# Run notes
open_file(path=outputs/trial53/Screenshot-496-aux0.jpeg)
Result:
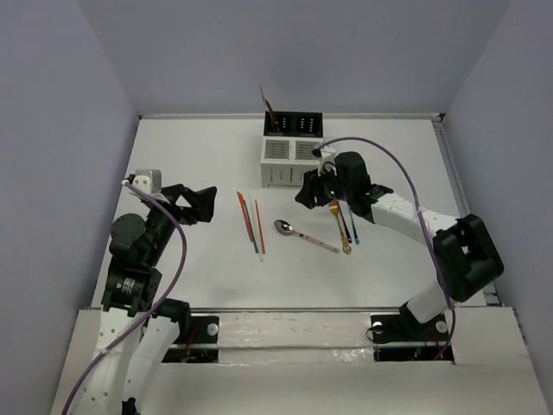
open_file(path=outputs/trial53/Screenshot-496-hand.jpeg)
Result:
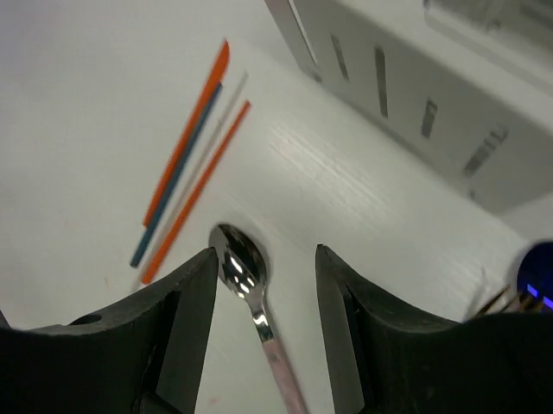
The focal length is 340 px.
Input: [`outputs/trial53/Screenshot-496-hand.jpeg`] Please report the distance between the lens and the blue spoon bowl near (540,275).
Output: 203 mm
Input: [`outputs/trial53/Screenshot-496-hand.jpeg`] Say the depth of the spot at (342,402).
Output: 91 mm
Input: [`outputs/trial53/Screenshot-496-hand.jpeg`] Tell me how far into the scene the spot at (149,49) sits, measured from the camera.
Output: 349 mm
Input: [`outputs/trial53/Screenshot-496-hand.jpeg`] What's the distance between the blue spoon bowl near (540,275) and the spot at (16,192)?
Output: 500 mm
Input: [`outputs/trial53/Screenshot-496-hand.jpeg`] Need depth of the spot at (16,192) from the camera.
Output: 390 mm
